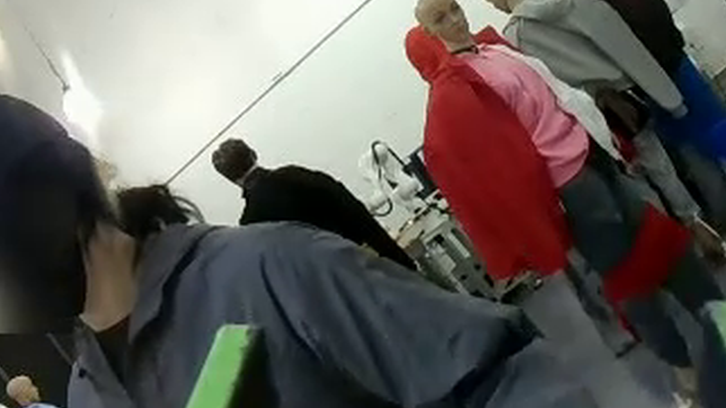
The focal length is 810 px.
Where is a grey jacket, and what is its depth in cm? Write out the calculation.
Position in the image: (564, 30)
Edges: (527, 0), (676, 108)
Apparent size = sqrt((676 - 527)^2 + (108 - 0)^2) = 184 px
True size ≈ 79.4 cm
Depth = focal length * true size / apparent size = 810 * 79.4 / 184 = 349.5 cm
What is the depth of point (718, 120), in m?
3.40
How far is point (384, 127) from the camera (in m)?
5.49
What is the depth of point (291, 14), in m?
5.42
